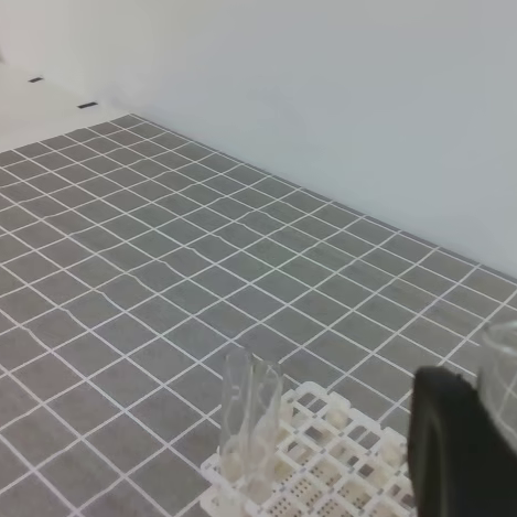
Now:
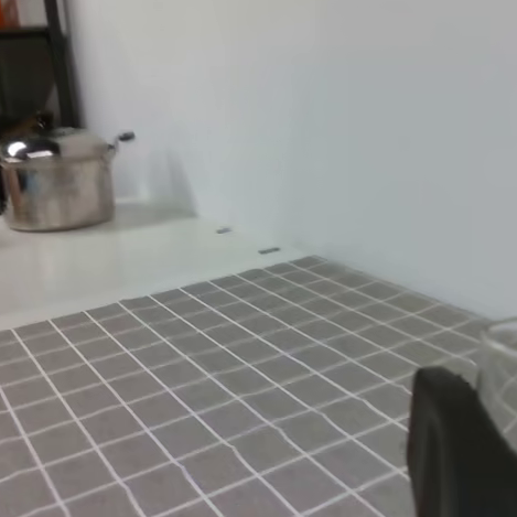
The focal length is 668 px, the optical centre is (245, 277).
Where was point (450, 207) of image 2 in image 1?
[249, 85]
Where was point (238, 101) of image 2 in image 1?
out of view
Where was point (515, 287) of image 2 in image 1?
[296, 153]
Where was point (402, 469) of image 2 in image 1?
[223, 298]
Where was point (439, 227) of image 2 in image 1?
[240, 100]
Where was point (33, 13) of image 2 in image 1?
out of view
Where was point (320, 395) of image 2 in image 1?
[158, 247]
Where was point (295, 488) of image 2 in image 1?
[153, 318]
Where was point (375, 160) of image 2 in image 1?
[186, 34]
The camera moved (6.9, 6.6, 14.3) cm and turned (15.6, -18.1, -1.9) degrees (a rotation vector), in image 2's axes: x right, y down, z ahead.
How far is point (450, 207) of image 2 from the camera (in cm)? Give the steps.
Match in image 1: (249, 85)
Lens distortion: small
Without the rotation = (249, 85) rotated by (-15.6, 18.1, 1.9) degrees = (468, 272)
Shift in y = 272 − 207 = 65 px
Pixels from centre = 272 − 277 = -5 px
Depth = (focal length × move down − pixels from centre × move ahead) ÷ shift = (668 × 6.6 − (-5) × 14.3) ÷ 65 = (4408.8 − (-71.5)) ÷ 65 = 4480.3 ÷ 65 = 68.9 cm
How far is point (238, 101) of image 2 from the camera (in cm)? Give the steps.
Match in image 1: out of view, so can't triangulate
Depth by eye ≈ 99.5 cm
